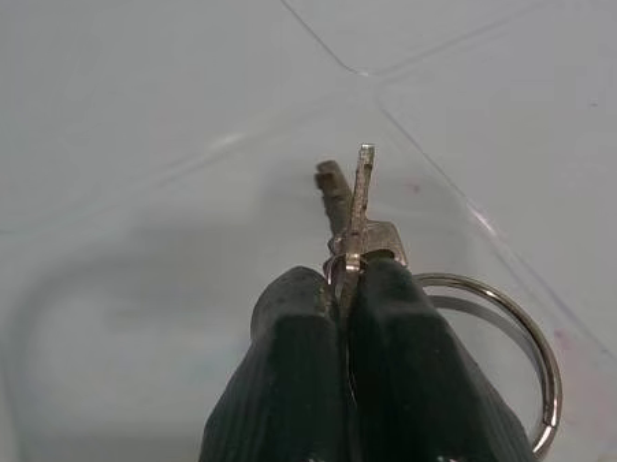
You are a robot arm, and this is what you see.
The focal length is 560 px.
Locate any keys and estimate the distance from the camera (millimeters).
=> (355, 208), 132 millimetres
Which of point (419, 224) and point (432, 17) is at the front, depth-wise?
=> point (419, 224)
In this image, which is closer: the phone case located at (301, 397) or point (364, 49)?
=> Not in the image.
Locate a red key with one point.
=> Not in the image.
